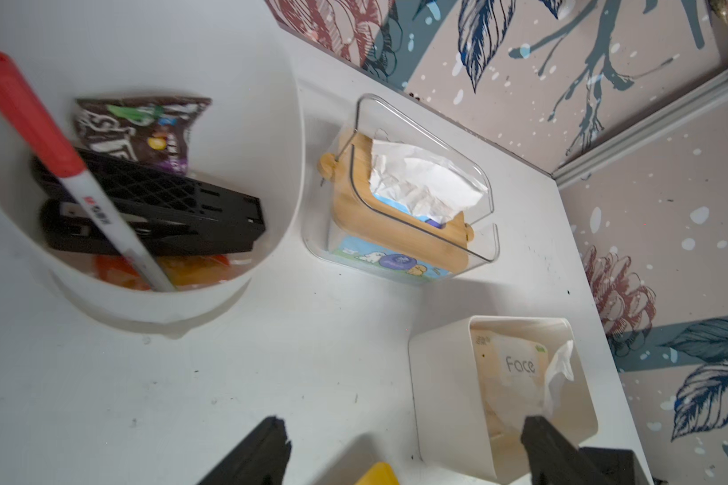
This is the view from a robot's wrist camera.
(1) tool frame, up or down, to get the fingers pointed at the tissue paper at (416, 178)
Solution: up
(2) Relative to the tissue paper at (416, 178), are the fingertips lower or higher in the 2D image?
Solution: lower
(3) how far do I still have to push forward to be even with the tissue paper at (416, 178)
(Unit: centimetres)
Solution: 22.5
